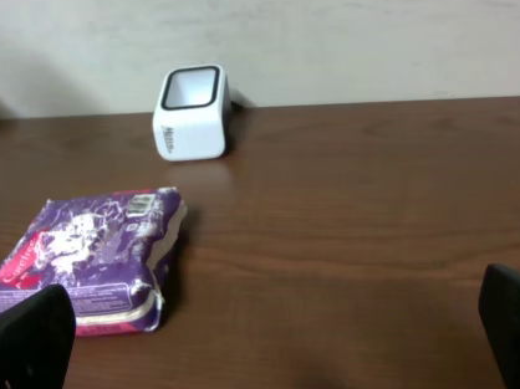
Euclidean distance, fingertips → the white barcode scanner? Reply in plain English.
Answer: From the end effector fingertips to the white barcode scanner it is 42.2 cm.
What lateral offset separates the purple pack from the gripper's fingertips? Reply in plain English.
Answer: The lateral offset of the purple pack from the gripper fingertips is 12.7 cm to the left.
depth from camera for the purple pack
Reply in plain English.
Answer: Looking through the camera, the purple pack is about 30.0 cm away.
